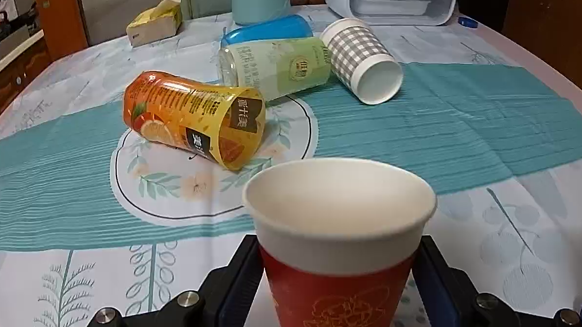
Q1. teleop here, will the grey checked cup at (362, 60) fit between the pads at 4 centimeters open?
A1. no

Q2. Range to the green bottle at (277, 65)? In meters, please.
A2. 0.27 meters

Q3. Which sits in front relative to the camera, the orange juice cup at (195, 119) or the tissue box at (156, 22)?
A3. the orange juice cup

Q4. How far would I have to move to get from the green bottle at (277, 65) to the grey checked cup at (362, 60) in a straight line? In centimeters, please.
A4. 8 centimeters

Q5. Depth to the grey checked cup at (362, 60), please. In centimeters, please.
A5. 27 centimeters

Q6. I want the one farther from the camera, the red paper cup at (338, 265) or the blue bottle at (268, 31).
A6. the blue bottle

